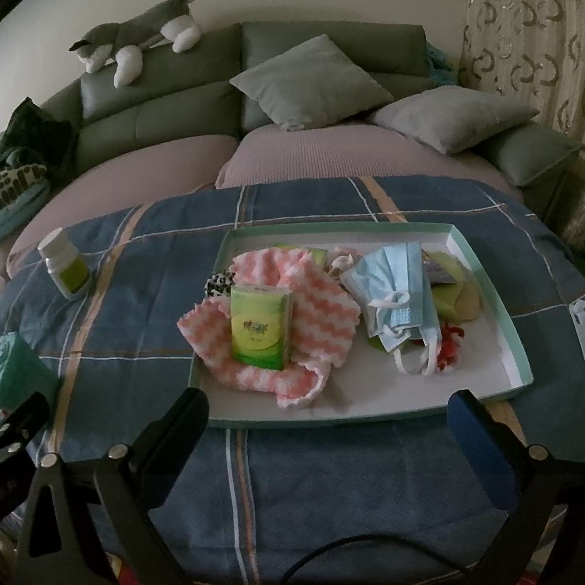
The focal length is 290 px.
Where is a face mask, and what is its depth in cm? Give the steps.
Position in the image: (391, 290)
Endpoints: (365, 320), (433, 303)
Apparent size = √((433 - 365)² + (320 - 303)²) = 70 px
Physical size ≈ 6.1 cm
Distance = focal length × physical size / apparent size = 290 × 6.1 / 70 = 25.3 cm
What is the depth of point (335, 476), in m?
0.184
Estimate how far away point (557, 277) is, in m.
0.325
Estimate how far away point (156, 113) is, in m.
0.765
